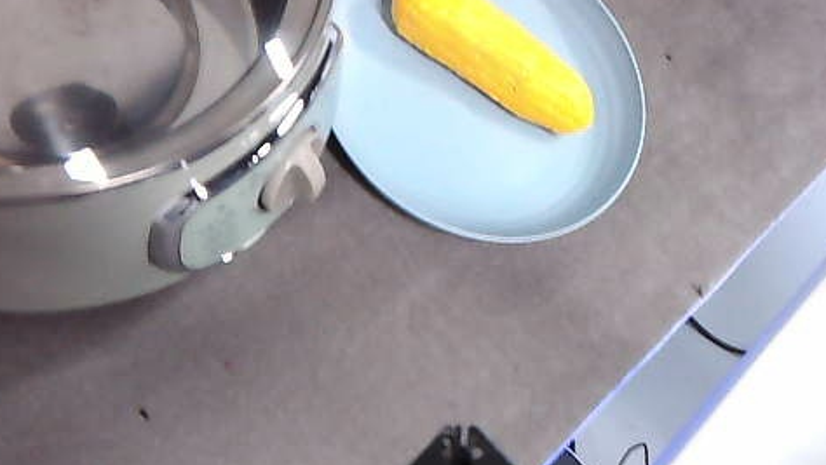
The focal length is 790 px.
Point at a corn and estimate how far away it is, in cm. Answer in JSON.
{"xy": [441, 13], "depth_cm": 44.8}
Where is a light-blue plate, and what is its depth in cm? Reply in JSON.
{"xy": [450, 157], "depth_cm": 45.2}
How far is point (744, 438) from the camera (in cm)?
45.8
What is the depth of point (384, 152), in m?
0.440
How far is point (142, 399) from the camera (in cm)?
37.3
